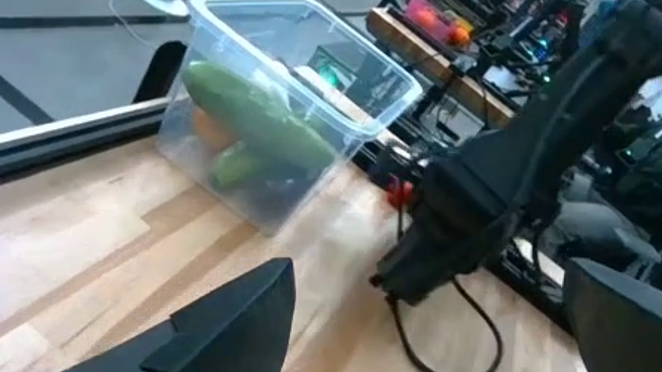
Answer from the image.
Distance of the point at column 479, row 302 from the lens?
Maybe 576 mm.

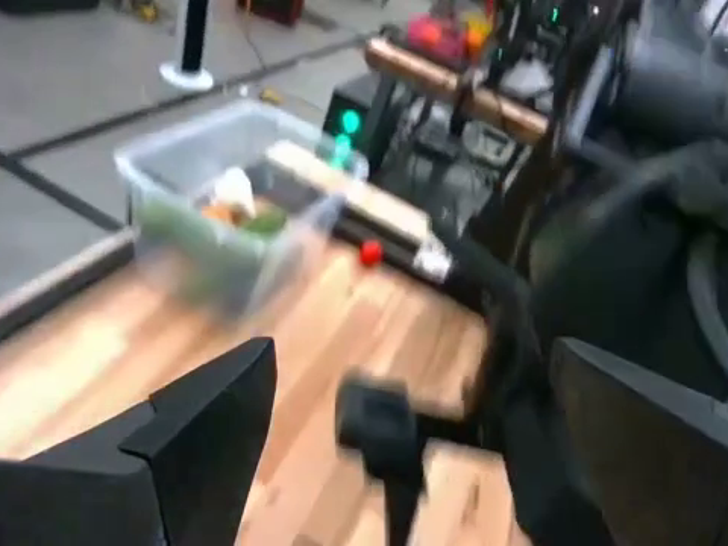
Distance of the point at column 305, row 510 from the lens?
Maybe 431 mm.

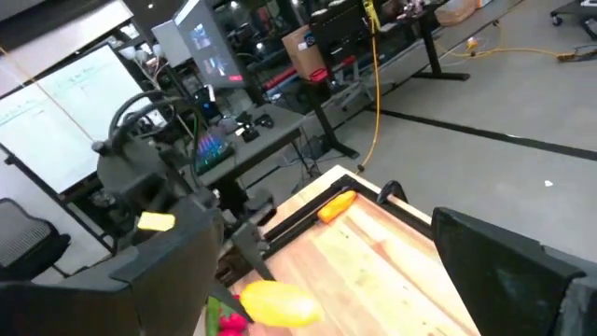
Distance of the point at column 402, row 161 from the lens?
Maybe 2404 mm.

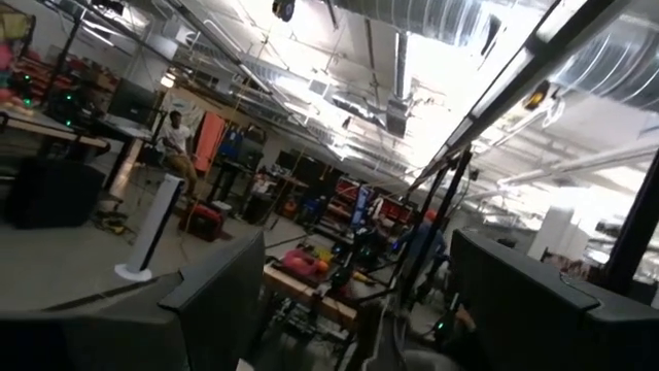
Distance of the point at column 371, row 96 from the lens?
Maybe 5388 mm.

